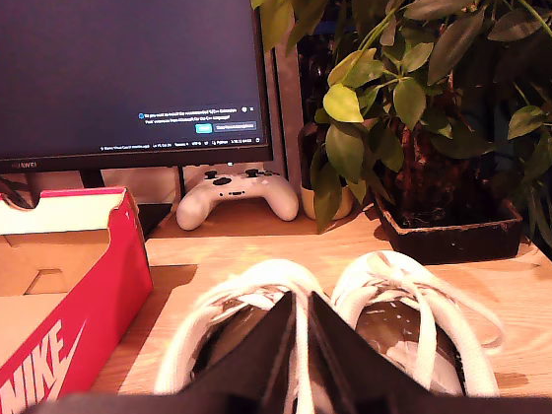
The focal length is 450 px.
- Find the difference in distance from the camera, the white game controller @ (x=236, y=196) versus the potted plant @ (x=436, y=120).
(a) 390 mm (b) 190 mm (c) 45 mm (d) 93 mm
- (b) 190 mm
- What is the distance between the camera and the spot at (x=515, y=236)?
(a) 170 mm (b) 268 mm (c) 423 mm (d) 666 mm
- (c) 423 mm
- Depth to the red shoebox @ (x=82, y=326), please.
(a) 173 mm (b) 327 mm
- (b) 327 mm
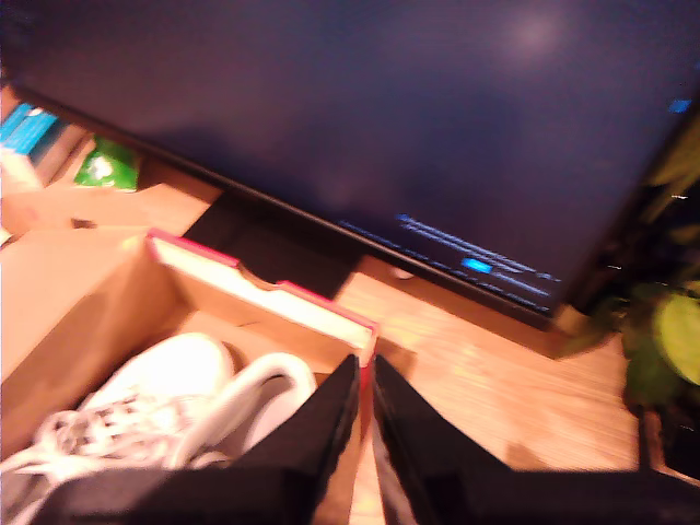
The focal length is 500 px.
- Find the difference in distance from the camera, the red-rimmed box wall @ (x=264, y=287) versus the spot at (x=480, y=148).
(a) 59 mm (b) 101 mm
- (b) 101 mm
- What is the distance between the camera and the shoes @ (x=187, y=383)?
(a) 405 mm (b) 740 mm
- (a) 405 mm
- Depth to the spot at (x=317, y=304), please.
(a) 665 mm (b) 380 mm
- (b) 380 mm
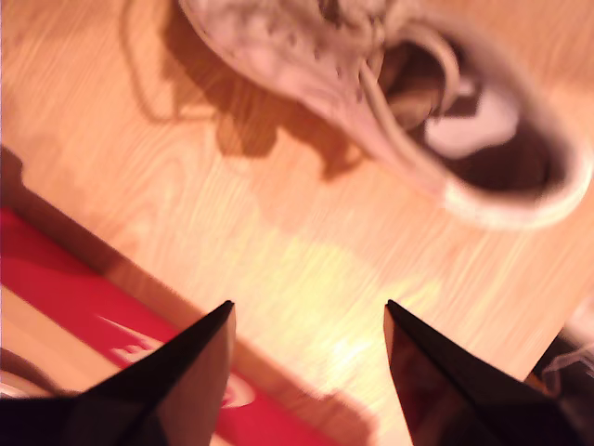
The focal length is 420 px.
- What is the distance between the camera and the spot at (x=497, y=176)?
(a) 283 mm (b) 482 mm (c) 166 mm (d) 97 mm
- (a) 283 mm
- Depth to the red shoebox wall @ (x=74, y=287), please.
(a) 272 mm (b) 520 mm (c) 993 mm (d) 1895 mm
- (a) 272 mm
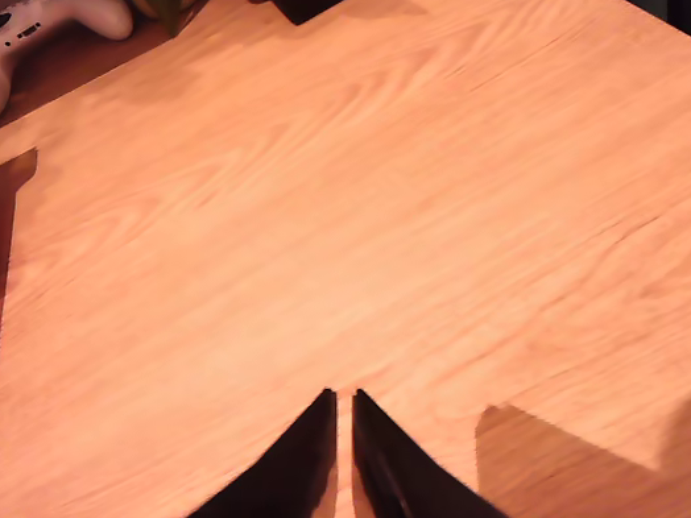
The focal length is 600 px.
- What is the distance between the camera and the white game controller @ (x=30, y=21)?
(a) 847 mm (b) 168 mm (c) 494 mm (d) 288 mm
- (c) 494 mm
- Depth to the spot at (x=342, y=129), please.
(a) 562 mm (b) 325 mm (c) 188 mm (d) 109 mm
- (b) 325 mm
